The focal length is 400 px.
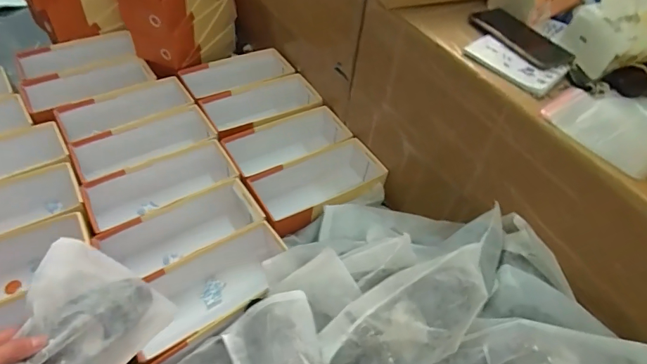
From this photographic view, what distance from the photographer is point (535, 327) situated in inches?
18.69

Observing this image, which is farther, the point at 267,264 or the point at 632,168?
the point at 267,264

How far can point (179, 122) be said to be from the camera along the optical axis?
3.143 feet

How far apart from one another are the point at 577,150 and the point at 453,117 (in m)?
0.191

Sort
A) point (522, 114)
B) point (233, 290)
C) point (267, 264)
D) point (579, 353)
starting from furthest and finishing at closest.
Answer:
point (233, 290) → point (267, 264) → point (522, 114) → point (579, 353)

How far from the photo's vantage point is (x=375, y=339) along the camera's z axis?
0.510 metres

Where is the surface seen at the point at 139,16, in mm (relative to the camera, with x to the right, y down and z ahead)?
(-432, -389, 936)

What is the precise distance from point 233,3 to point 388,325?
40.10 inches

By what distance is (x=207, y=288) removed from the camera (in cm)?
74.9

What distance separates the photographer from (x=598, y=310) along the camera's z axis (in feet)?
1.806

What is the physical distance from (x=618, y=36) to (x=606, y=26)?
28 mm

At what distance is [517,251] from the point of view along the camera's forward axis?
58.7 cm

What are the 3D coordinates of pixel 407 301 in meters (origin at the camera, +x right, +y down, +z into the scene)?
(0.104, 0.148, 0.494)

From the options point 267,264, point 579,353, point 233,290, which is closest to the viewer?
point 579,353

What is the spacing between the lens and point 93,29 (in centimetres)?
112.9

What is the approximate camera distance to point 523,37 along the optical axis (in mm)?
680

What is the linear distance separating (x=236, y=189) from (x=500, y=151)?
492 millimetres

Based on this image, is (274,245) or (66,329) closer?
(66,329)

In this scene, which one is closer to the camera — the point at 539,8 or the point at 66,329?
the point at 66,329

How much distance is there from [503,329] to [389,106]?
1.516ft

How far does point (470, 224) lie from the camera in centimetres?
61.6

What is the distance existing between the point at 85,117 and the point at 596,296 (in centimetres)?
105.9

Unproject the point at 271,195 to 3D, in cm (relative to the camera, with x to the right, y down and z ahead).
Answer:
(-11.6, 2.9, 88.3)
